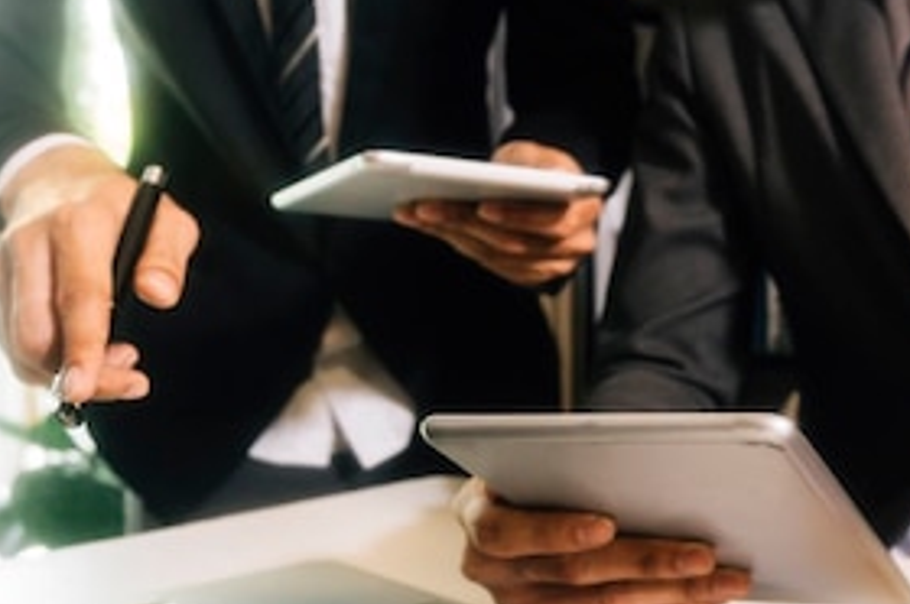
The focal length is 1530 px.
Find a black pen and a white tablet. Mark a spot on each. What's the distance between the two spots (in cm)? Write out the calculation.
Black pen: pixel (121, 267), depth ≈ 70.6 cm
White tablet: pixel (690, 491), depth ≈ 61.1 cm
Difference in the image plane ≈ 28.1 cm
Depth difference = 70.6 - 61.1 = 9.5 cm
Total distance = sqrt(difference in the image plane^2 + depth difference^2) = sqrt(28.1^2 + 9.5^2) = 29.7 cm
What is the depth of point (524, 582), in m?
0.695
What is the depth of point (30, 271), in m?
0.704
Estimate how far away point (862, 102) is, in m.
0.995
